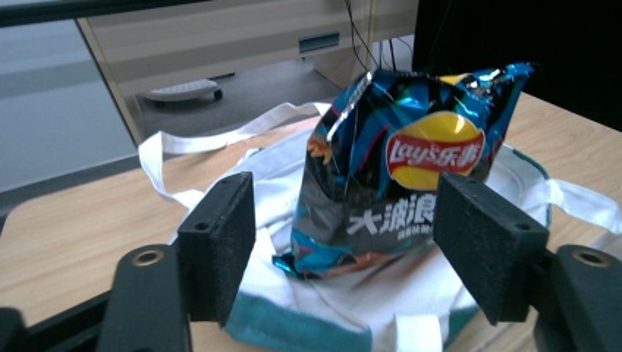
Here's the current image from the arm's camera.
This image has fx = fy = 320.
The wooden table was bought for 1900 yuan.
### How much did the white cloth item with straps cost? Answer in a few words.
Can't tell from the photo.

### I'd like to know which is nearer the camera: point (562, 197) or the bag at (396, 169).
The bag at (396, 169).

### Need depth of point (415, 112) from the camera. (Unit: cm)
17.5 cm.

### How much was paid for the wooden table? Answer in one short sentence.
The wooden table was bought for 1900 yuan.

### In this picture, how far from the camera is point (163, 280) in cm?
5.8 cm.

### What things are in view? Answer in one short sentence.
A Lay's chip bag, a white and green cloth item with straps, a wooden table, black gripper fingers and some cables are in view.

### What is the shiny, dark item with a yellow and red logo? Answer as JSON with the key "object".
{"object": "bag of Lay's chips"}

### How far away does point (84, 244) sit from the point where this was shot in cm?
34.1 cm.

